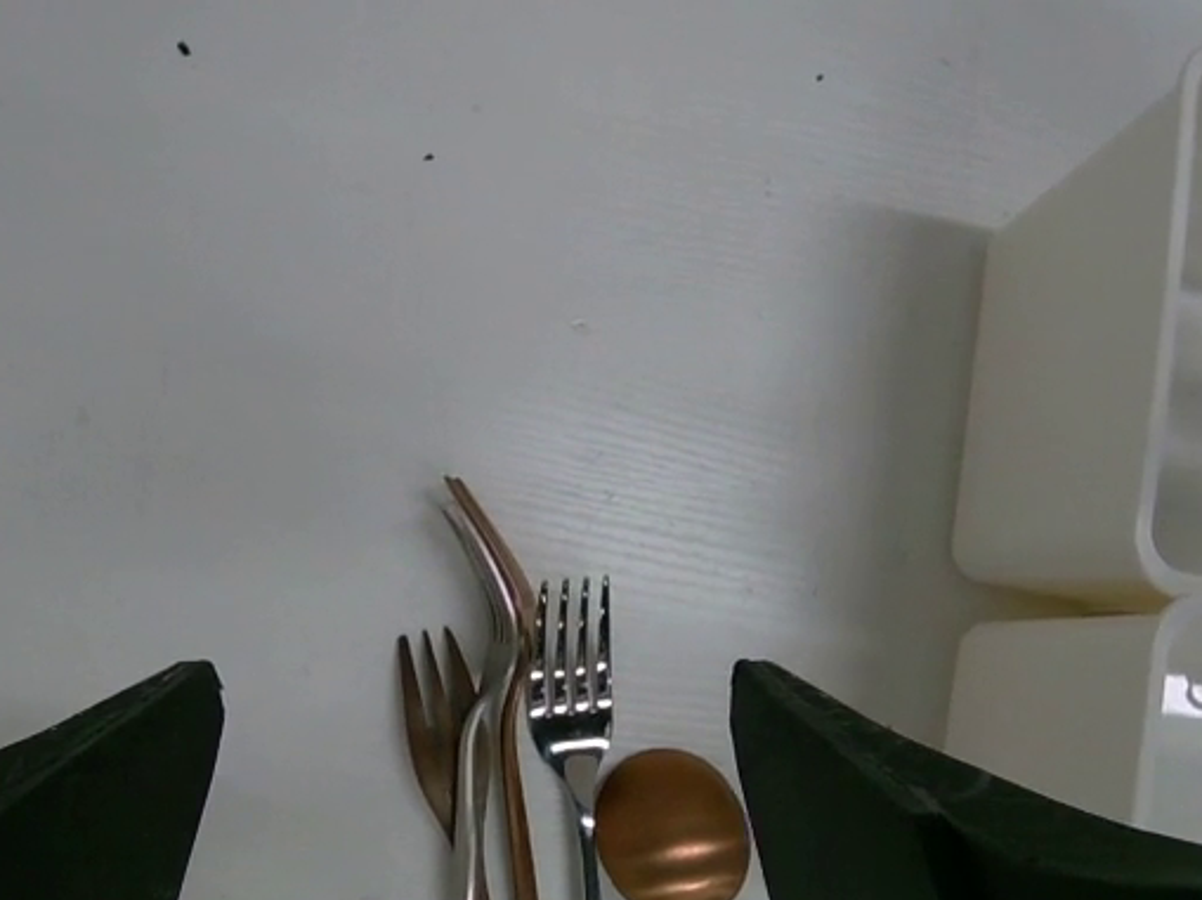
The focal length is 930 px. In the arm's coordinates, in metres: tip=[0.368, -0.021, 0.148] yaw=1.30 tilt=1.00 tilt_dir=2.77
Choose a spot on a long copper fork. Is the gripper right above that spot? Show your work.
Long copper fork: pixel (515, 816)
Spot straight below the gripper: (416, 677)
Gap right in the image ≈ 0.030 m
Gap up in the image ≈ -0.042 m
Image right, in the arm's axes = (cos(yaw), sin(yaw)) = (cos(1.30), sin(1.30)) = (0.267, 0.964)
Image up, in the arm's axes = (-sin(yaw), cos(yaw)) = (-0.964, 0.267)
Move = gap right × image right + gap up × image up = 0.030 × (0.267, 0.964) + (-0.042) × (-0.964, 0.267) = (0.048, 0.018) m
New position = tip + move = (0.368, -0.021) + (0.048, 0.018) = (0.416, -0.003) m
Length of the move = √(0.048² + 0.018²) = 0.051 m
Lined up (within 0.02 m)? 0.051 ≥ 0.02, so no
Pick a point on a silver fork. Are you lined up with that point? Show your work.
Silver fork: pixel (570, 674)
Spot straight below the gripper: (416, 677)
Gap right in the image ≈ 0.048 m
Gap up in the image ≈ 0.000 m
Image right, in the arm's axes = (cos(yaw), sin(yaw)) = (cos(1.30), sin(1.30)) = (0.267, 0.964)
Image up, in the arm's axes = (-sin(yaw), cos(yaw)) = (-0.964, 0.267)
Move = gap right × image right + gap up × image up = 0.048 × (0.267, 0.964) + 0.000 × (-0.964, 0.267) = (0.013, 0.046) m
New position = tip + move = (0.368, -0.021) + (0.013, 0.046) = (0.381, 0.025) m
Length of the move = √(0.013² + 0.046²) = 0.048 m
Lined up (within 0.02 m)? 0.048 ≥ 0.02, so no
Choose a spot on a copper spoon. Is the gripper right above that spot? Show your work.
Copper spoon: pixel (674, 837)
Spot straight below the gripper: (416, 677)
Gap right in the image ≈ 0.079 m
Gap up in the image ≈ -0.051 m
Image right, in the arm's axes = (cos(yaw), sin(yaw)) = (cos(1.30), sin(1.30)) = (0.267, 0.964)
Image up, in the arm's axes = (-sin(yaw), cos(yaw)) = (-0.964, 0.267)
Move = gap right × image right + gap up × image up = 0.079 × (0.267, 0.964) + (-0.051) × (-0.964, 0.267) = (0.070, 0.063) m
New position = tip + move = (0.368, -0.021) + (0.070, 0.063) = (0.438, 0.042) m
Length of the move = √(0.070² + 0.063²) = 0.094 m
Lined up (within 0.02 m)? 0.094 ≥ 0.02, so no
